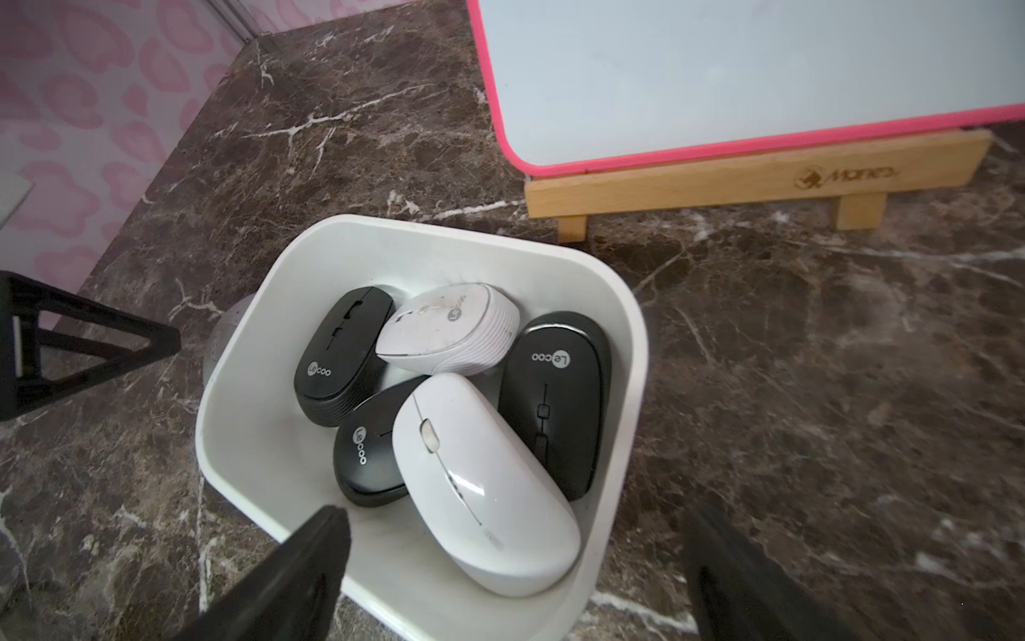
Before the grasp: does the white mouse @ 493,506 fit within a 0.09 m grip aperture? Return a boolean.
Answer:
True
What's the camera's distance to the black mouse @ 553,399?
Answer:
That's 0.186 m.
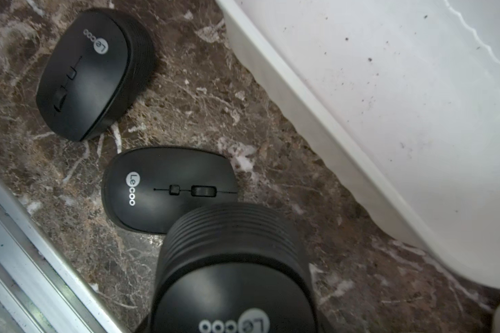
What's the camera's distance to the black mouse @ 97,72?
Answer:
That's 0.156 m.
